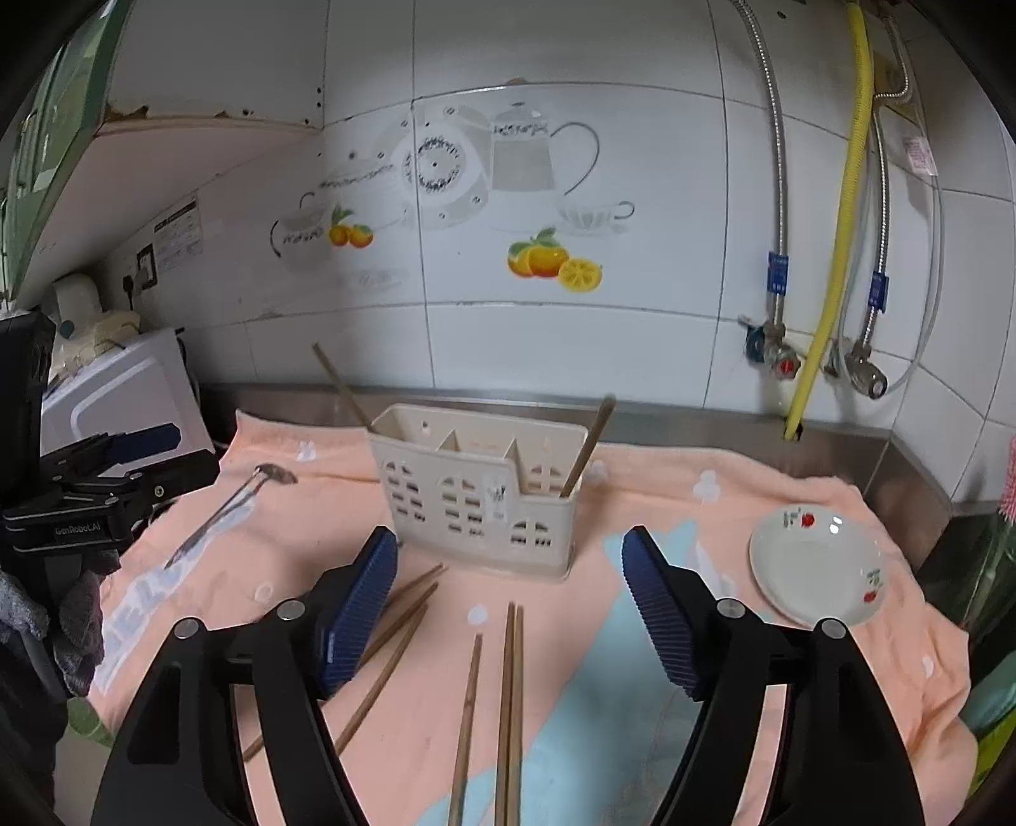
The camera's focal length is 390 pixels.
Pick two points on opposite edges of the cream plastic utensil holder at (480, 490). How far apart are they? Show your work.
Actual size ≈ 14.8 cm
Opposite edges: (462, 561), (481, 413)
Size in the image = √((481 - 462)² + (561 - 413)²) = 149 px
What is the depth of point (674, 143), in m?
0.282
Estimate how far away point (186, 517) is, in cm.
40.5
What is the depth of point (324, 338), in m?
0.483
